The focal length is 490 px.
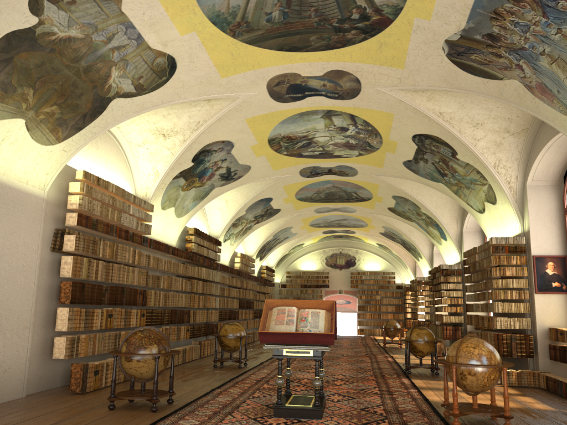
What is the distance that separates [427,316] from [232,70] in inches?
831

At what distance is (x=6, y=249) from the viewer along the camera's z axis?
9249 mm

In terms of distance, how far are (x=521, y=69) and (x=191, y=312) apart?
13509 millimetres

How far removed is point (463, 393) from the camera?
11122 mm

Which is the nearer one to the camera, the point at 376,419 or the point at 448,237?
the point at 376,419

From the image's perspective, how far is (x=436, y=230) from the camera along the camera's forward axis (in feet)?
74.3

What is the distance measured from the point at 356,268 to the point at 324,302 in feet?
101

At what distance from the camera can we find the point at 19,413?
27.0 feet

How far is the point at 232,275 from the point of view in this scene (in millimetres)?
25480

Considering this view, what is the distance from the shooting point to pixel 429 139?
565 inches

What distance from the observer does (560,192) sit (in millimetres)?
13146

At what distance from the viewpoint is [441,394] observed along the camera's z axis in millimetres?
10885

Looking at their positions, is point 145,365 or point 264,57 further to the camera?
point 264,57

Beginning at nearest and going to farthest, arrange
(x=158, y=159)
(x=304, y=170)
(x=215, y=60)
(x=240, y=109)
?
(x=215, y=60) → (x=240, y=109) → (x=158, y=159) → (x=304, y=170)

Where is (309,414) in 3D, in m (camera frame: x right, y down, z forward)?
(0.43, 3.15, 8.07)

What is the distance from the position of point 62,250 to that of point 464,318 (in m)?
16.4

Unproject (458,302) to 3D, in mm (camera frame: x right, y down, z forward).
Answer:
(7309, 3366, 20475)

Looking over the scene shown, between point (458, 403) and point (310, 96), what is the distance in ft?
27.5

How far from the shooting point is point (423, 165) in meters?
16.6

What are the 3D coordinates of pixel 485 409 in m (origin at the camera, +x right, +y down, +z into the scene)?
(3.34, 3.09, 8.11)

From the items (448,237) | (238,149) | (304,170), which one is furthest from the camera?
(448,237)

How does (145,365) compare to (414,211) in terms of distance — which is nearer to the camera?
(145,365)

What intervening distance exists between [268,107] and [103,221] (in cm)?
539
